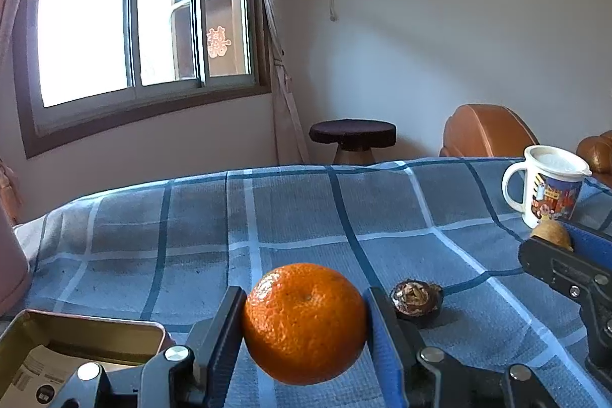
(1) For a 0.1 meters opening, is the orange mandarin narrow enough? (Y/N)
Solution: Y
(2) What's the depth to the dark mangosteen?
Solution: ~0.209 meters
